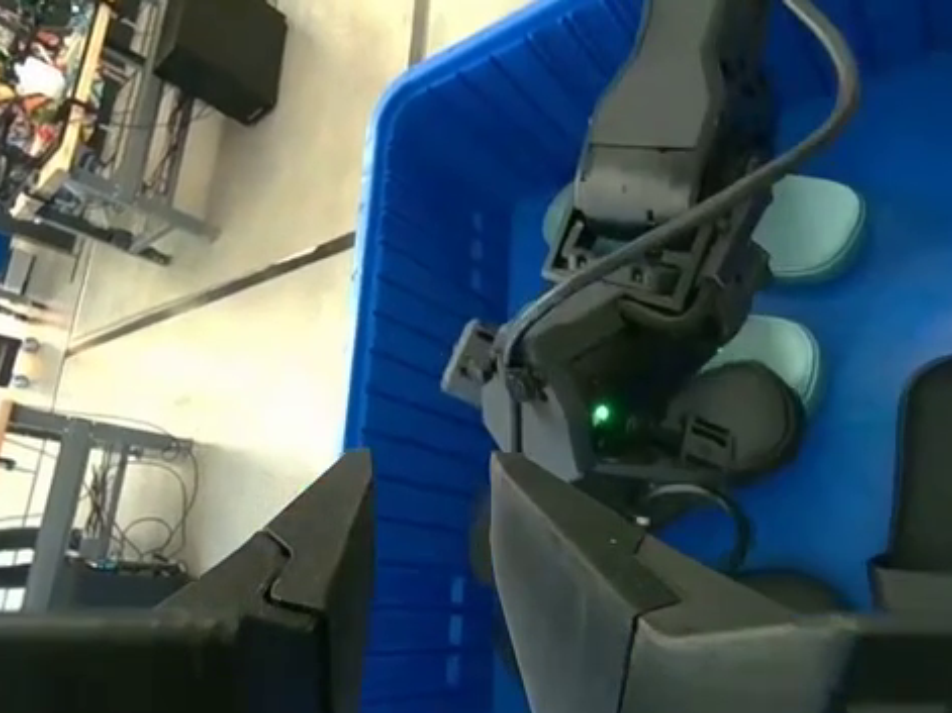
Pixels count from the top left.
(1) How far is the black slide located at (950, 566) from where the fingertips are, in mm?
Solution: 437
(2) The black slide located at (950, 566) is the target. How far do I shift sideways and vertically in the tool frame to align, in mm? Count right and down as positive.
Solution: 325, 185
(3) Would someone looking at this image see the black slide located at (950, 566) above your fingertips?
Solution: no
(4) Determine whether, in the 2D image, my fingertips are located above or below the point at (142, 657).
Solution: above
